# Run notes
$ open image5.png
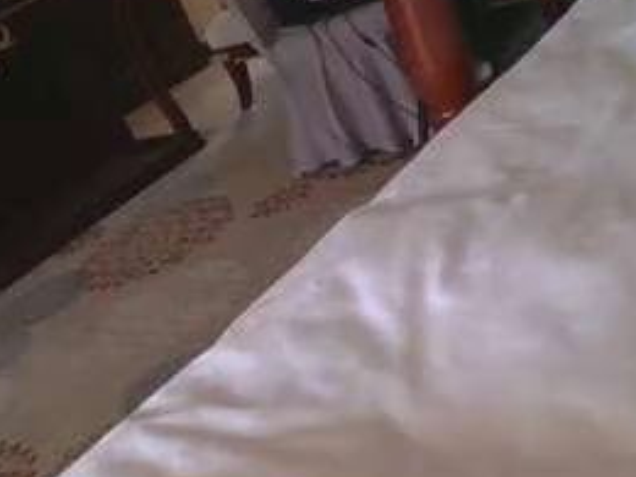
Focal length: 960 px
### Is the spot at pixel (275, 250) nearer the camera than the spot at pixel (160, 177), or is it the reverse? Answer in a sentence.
That would be the spot at pixel (275, 250).

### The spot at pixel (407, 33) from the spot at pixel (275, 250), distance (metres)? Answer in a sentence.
I'd say 1.33 meters.

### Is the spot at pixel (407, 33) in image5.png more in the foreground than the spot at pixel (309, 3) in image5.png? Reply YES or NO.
YES.

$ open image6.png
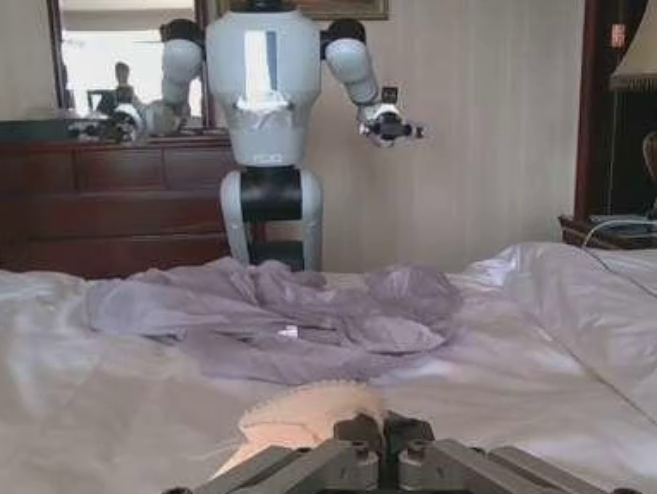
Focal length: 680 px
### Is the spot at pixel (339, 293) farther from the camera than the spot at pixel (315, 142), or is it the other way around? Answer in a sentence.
It's the spot at pixel (315, 142).

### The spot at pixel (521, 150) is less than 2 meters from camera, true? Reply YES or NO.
NO.

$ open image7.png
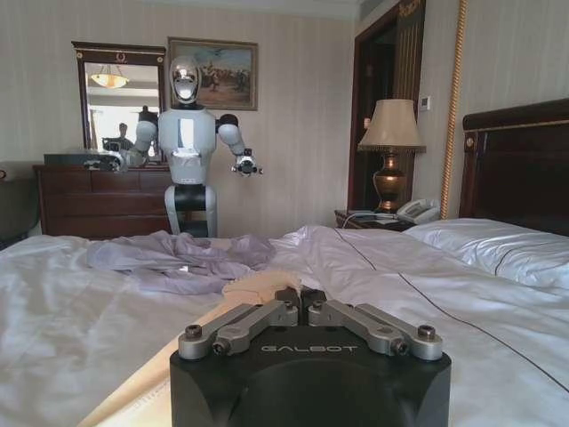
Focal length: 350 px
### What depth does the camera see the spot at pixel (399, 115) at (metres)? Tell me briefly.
Roughly 2.15 meters.

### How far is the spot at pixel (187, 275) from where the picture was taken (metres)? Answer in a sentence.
It's about 0.93 meters away.

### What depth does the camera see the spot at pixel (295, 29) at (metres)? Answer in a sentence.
That's 3.31 meters.

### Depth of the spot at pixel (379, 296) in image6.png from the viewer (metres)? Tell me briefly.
Somewhere near 1.12 meters.

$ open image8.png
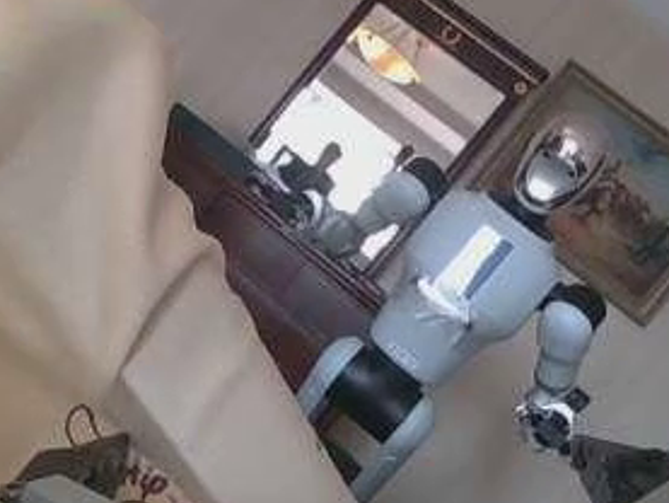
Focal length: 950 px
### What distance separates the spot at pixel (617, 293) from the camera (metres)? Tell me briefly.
Roughly 3.42 meters.

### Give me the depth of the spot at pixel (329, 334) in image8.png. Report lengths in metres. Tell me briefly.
Close to 3.08 meters.

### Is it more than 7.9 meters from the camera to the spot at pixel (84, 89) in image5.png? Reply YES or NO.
NO.

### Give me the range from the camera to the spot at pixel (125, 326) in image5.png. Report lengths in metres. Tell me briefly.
2.56 meters, roughly.

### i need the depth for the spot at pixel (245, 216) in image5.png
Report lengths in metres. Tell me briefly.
2.96 meters from the camera.

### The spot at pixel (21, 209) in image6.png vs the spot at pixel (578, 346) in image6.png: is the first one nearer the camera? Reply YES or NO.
NO.

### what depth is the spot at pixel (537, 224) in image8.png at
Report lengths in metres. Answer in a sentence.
The camera is 1.88 meters from the spot at pixel (537, 224) in image8.png.

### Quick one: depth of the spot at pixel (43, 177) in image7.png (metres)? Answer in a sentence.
Its depth is about 2.64 meters.

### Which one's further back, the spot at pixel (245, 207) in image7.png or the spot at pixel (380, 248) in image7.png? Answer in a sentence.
That would be the spot at pixel (245, 207) in image7.png.

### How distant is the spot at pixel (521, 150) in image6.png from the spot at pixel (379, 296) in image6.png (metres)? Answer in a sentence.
My estimate is 2.50 meters.

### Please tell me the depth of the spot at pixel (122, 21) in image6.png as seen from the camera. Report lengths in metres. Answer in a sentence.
It's about 3.13 meters away.

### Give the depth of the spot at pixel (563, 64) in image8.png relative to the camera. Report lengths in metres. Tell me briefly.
Depth: 3.52 meters.

